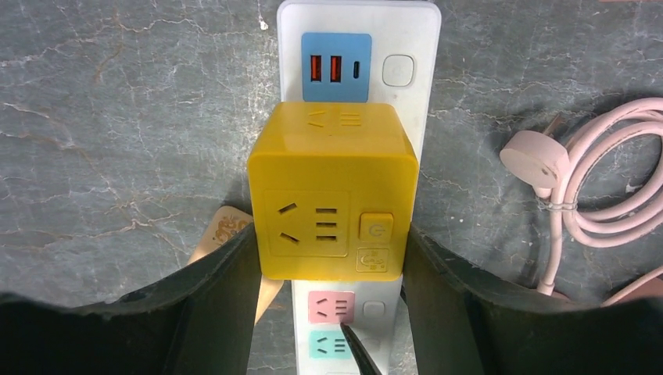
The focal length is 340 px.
- how wide the yellow cube plug at pixel (x=332, y=166) is?
1. 6 inches
2. 2 inches
3. 4 inches
4. 1 inch
- 2. 2 inches
- Distance from camera: which is greater, the yellow cube plug at pixel (x=332, y=166) or the white power strip at pixel (x=399, y=23)?
1. the yellow cube plug
2. the white power strip
- 2. the white power strip
